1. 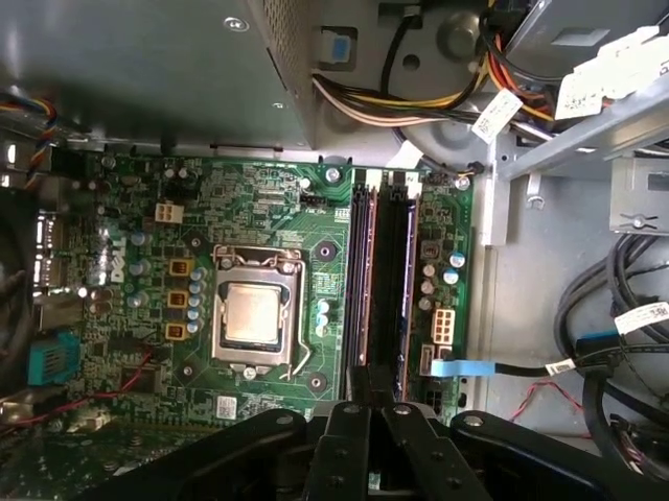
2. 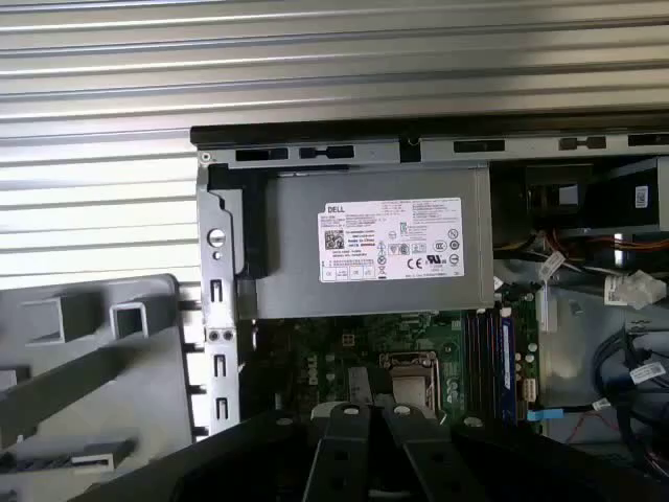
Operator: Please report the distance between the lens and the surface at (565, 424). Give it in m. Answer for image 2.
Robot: 0.386 meters
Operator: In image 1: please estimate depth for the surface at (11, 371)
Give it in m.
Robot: 0.185 meters
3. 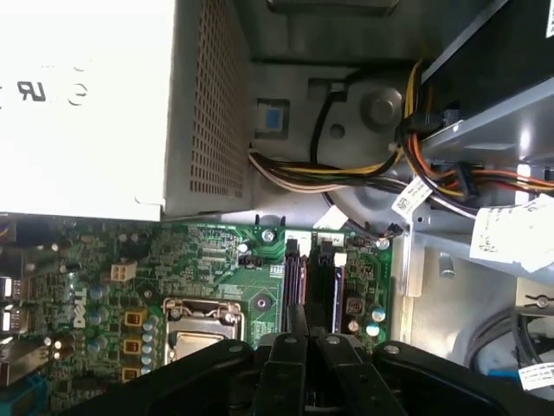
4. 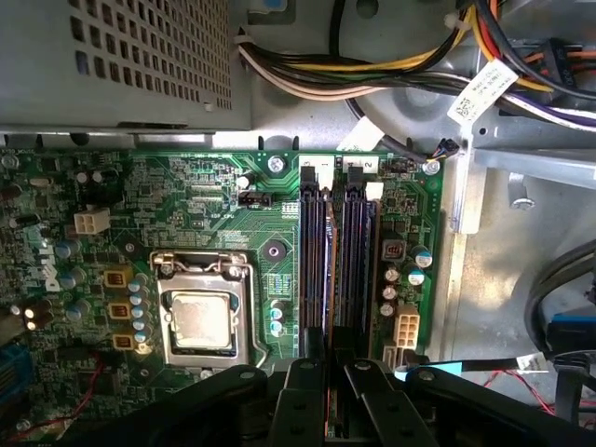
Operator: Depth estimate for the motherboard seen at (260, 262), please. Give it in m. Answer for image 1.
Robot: 0.235 meters
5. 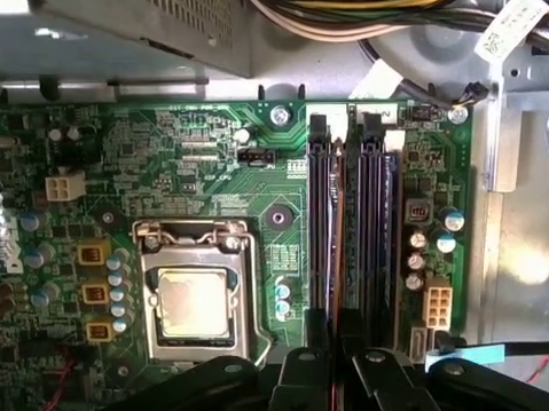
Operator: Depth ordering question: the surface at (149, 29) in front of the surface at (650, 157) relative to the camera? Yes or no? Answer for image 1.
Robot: yes
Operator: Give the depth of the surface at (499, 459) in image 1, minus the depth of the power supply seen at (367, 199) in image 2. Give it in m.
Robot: -0.123 meters
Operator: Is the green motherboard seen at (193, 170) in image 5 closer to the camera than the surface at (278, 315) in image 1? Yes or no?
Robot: yes
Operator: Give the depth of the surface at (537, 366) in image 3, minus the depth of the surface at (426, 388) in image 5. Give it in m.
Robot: 0.088 meters
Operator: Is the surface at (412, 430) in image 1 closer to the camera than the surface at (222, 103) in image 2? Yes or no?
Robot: yes
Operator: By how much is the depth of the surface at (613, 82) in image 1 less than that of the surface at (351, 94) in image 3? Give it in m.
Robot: 0.108 meters
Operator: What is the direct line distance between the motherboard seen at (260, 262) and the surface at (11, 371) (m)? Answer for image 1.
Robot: 0.125 meters
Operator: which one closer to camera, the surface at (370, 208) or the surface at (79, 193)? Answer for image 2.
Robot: the surface at (370, 208)
